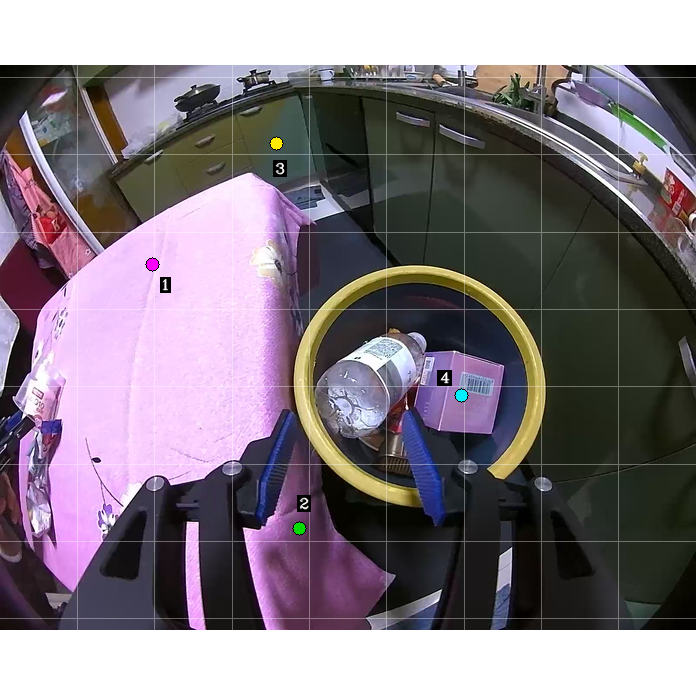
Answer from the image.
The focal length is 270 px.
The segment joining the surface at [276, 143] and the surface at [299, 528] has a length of 189.3 centimetres.
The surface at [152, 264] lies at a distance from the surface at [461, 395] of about 39.7 centimetres.
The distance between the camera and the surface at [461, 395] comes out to 24.1 centimetres.
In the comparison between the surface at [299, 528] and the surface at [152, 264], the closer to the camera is the surface at [299, 528].
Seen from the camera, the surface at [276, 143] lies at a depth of 128.9 centimetres.
